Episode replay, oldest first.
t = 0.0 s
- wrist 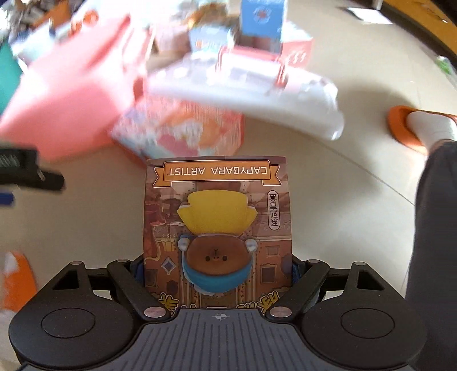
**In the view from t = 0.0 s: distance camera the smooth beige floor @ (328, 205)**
29.8 cm

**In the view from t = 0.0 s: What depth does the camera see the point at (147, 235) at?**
10.0 cm

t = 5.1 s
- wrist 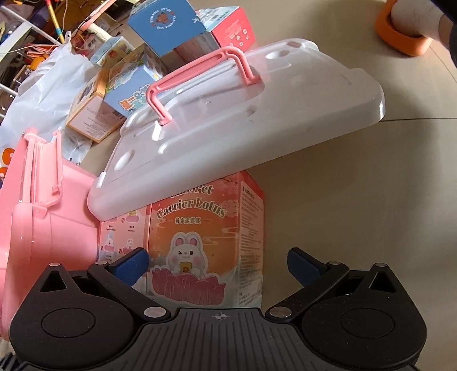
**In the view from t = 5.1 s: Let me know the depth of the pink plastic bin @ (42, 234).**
11.9 cm

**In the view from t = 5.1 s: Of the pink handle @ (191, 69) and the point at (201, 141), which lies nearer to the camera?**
the point at (201, 141)

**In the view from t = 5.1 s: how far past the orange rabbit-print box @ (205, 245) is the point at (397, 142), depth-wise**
2.1 cm

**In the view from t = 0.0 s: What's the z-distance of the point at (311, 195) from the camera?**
30.5 cm

